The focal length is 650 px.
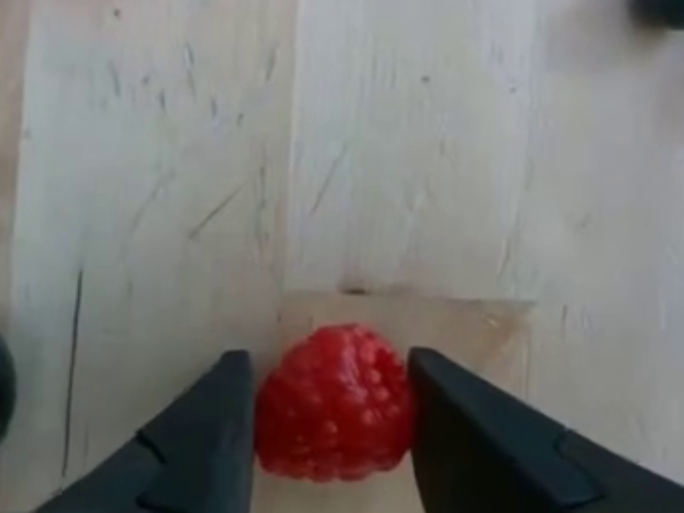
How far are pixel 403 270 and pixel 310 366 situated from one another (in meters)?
0.03

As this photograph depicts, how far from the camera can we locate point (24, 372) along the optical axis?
0.10 m

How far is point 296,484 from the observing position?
0.11 metres

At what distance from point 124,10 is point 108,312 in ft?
0.17

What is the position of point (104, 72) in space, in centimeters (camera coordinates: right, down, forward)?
(-4.0, -3.1, 10.8)

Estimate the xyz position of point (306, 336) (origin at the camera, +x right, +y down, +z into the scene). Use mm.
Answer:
(-6, 14, 110)

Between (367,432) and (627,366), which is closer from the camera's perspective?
(367,432)

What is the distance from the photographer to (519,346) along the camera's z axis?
0.12 m

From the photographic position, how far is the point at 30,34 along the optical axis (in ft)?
0.35

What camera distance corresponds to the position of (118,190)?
107 millimetres

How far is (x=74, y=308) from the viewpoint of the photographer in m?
0.10

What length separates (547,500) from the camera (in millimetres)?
67

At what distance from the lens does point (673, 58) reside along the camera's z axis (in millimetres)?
123

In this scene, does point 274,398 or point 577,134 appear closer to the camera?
point 274,398

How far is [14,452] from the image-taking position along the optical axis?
0.334 ft

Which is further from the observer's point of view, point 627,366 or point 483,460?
point 627,366

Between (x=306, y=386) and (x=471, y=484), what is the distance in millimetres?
27

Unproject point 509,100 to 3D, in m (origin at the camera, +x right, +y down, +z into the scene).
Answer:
(0.029, -0.027, 0.118)

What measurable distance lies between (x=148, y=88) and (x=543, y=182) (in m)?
0.07

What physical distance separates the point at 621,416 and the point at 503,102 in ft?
0.19

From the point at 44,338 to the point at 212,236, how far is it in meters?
0.03
